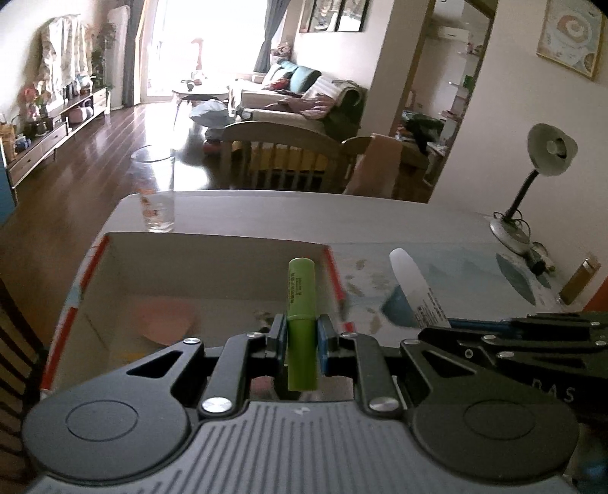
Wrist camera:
For my lab report, what is the width of the green tube near (300, 290)? Report lengths in millimetres. No need to be exact.
Answer:
About 14 mm.
how far the cardboard box near (231, 280) from the green tube near (300, 290)
Report lengths in millimetres. No need to be exact.
Answer:
About 234 mm.
